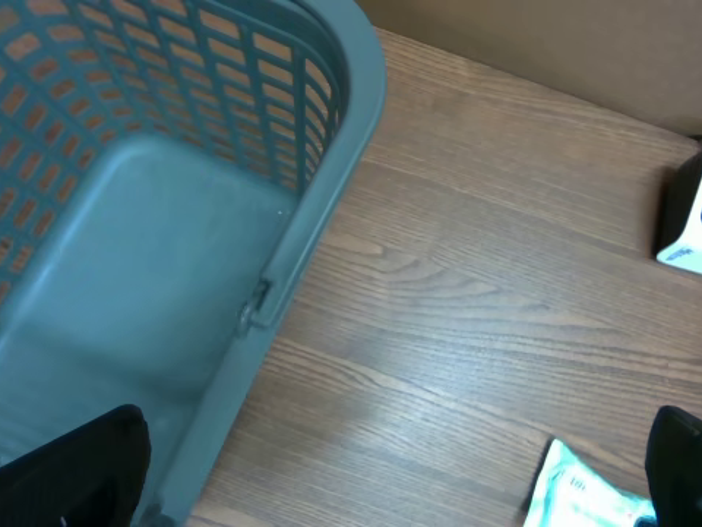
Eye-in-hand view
* **the wipes packet distance (gripper tips):** 44.9 cm
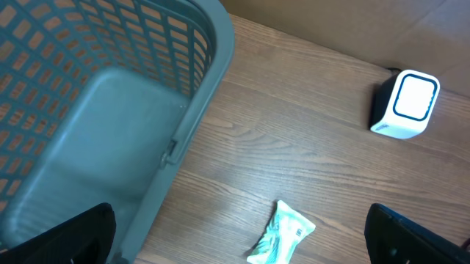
* **the wipes packet distance (gripper tips):** 38.3 cm
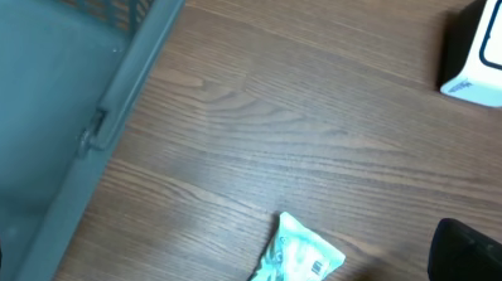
* **the packet at (302, 258) distance (gripper tips):** 38.3 cm
